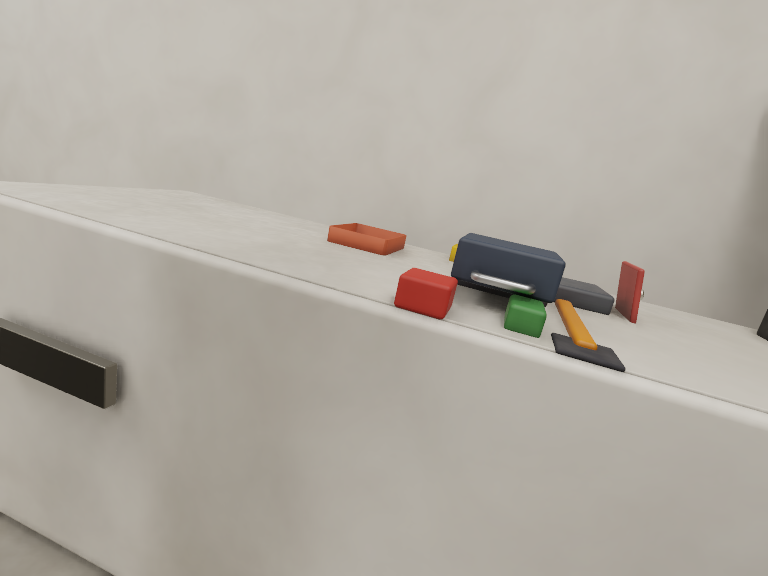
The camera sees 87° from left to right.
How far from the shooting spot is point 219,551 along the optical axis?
89.7 centimetres

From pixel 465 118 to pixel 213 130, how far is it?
4.144 ft

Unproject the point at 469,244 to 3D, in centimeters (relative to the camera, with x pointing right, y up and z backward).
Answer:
(15.6, 7.9, -73.7)

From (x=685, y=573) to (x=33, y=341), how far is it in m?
1.292

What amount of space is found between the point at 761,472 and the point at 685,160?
1325mm

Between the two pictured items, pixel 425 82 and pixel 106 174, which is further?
pixel 106 174

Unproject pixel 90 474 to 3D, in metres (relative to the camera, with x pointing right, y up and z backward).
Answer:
(-0.713, -0.453, -0.980)

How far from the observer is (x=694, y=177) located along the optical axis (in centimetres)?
149.0

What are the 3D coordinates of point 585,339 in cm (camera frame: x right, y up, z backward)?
(32.7, -8.3, -65.4)

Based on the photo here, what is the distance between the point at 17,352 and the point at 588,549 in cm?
121.3

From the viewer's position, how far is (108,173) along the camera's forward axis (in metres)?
2.302

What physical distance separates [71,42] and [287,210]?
1571 mm

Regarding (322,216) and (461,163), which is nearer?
(461,163)

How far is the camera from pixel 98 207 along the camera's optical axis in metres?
0.971

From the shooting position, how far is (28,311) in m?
0.936

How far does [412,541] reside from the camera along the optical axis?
740mm

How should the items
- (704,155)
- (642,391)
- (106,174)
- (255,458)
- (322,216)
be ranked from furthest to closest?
(106,174) → (322,216) → (704,155) → (255,458) → (642,391)

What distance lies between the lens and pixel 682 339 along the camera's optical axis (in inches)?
33.66

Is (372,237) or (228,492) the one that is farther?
(372,237)

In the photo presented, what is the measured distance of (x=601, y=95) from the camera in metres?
1.528

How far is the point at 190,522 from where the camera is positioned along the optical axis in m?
0.907

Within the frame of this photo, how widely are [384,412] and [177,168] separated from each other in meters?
2.014

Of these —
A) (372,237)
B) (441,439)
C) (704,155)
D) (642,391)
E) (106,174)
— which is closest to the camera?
(642,391)
